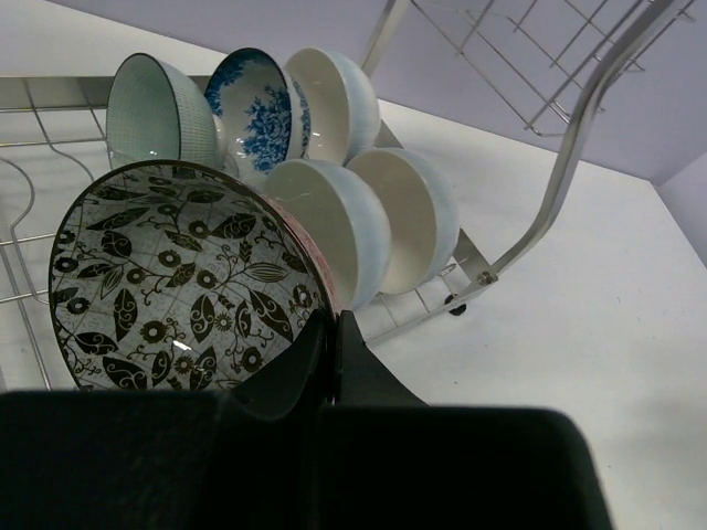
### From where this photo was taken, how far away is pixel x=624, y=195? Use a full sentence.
Pixel x=624, y=195 has a depth from the camera of 77.6 cm.

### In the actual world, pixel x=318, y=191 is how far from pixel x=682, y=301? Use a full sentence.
From pixel x=318, y=191 to pixel x=682, y=301 it is 66.0 cm.

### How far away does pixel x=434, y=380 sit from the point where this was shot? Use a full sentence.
The estimated depth of pixel x=434, y=380 from the camera is 40.4 cm.

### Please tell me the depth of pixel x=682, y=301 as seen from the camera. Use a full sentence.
Along the camera's viewing axis, pixel x=682, y=301 is 65.8 cm out.

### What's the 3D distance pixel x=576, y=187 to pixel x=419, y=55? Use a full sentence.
The Euclidean distance from pixel x=576, y=187 to pixel x=419, y=55 measures 35.3 cm.

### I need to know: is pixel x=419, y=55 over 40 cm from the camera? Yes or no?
Yes

